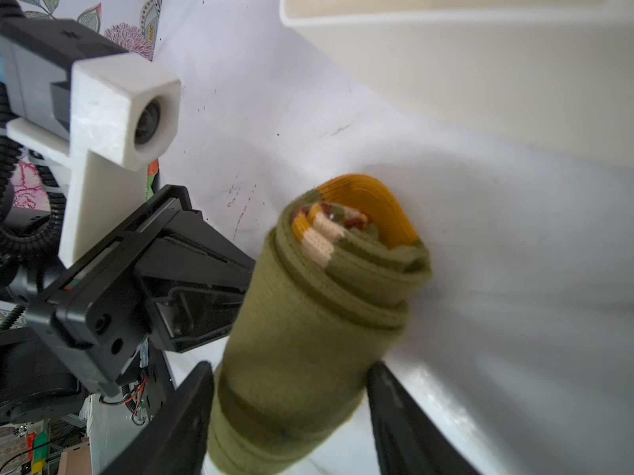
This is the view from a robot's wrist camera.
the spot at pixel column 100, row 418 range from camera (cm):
55
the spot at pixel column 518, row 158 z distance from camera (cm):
9
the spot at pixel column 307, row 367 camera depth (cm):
9
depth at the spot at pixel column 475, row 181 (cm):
10
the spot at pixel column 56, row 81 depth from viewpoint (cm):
7
